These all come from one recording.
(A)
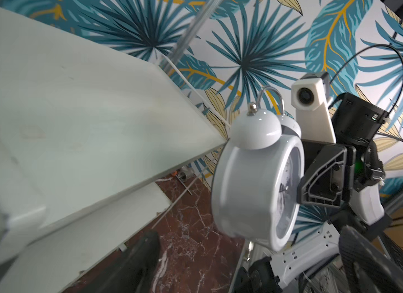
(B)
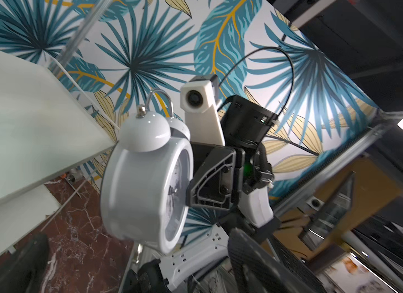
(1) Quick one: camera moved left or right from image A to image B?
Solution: Right.
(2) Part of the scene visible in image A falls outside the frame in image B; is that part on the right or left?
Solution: Left.
